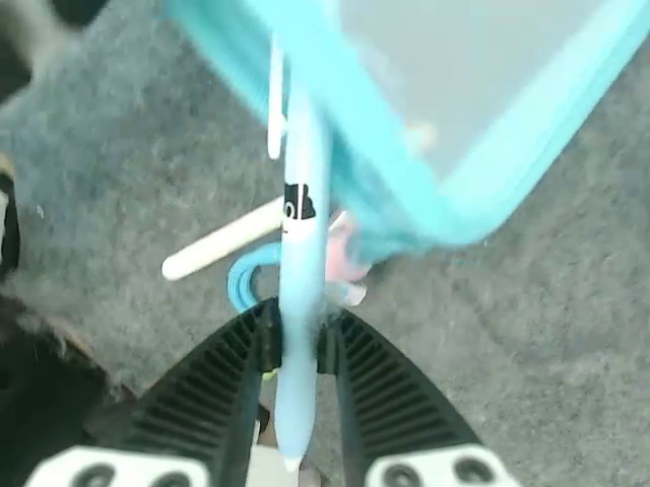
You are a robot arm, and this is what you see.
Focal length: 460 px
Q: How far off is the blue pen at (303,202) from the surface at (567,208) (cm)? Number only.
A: 16.0
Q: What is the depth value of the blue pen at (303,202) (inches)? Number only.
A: 4.5
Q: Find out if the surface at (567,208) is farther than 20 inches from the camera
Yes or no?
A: no
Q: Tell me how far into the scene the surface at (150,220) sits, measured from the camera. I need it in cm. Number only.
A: 22.0
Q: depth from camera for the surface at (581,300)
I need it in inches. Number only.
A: 9.4
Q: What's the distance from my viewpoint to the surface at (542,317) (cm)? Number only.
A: 24.2
